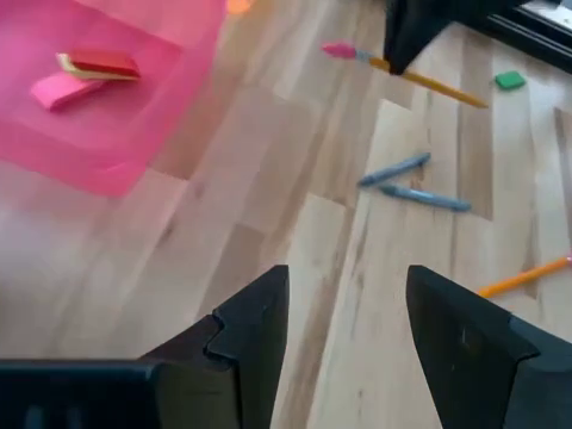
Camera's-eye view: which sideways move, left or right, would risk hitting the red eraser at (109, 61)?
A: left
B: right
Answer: A
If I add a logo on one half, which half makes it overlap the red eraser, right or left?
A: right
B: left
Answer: B
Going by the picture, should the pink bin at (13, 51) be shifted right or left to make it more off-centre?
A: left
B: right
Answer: A
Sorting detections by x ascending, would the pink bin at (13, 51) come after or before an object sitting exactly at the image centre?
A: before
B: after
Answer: A
